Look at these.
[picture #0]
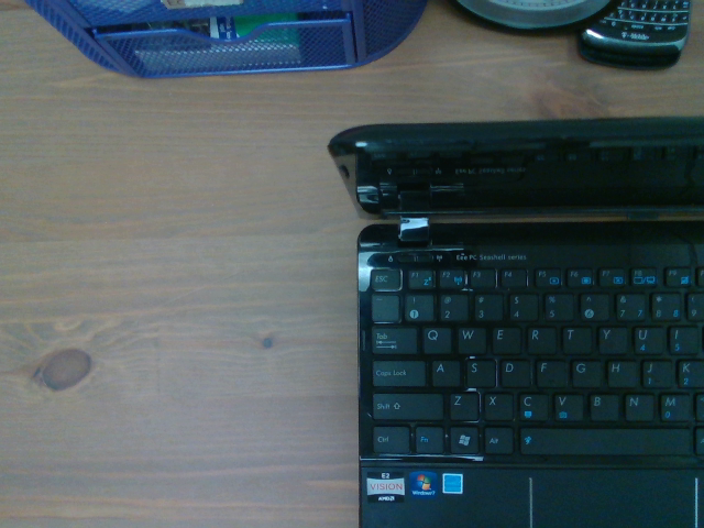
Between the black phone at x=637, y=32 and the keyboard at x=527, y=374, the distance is two hundred three millimetres.
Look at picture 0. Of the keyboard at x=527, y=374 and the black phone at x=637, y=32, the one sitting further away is the black phone.
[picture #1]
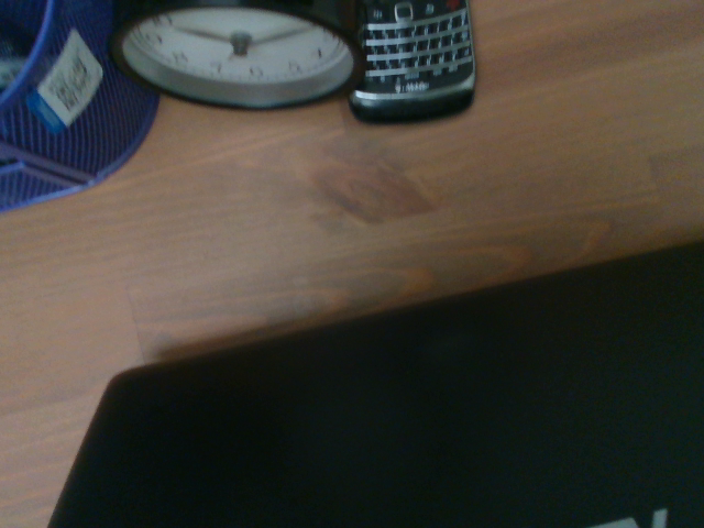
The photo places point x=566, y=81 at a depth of three hundred fifteen millimetres.
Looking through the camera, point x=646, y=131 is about three hundred fifteen millimetres away.
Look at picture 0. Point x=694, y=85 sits three hundred eighty millimetres from the camera.
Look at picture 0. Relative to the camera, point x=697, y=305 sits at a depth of three hundred seventeen millimetres.
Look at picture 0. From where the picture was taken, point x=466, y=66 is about three hundred eighty-six millimetres away.
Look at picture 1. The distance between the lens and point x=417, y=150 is three hundred fifteen millimetres.
